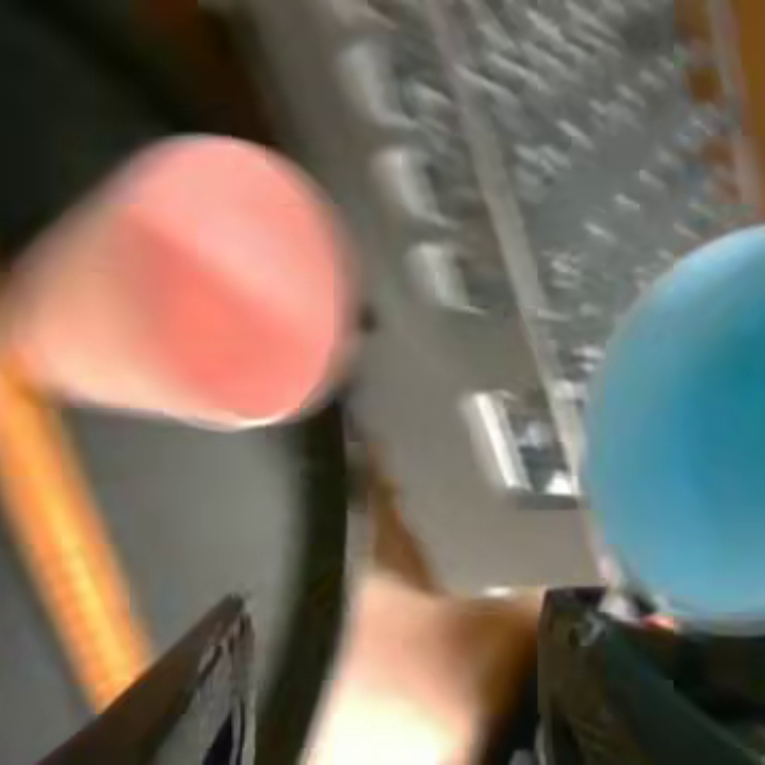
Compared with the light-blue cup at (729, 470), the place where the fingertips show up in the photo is lower.
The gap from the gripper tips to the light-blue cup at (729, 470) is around 3 in.
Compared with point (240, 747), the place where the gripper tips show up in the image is higher.
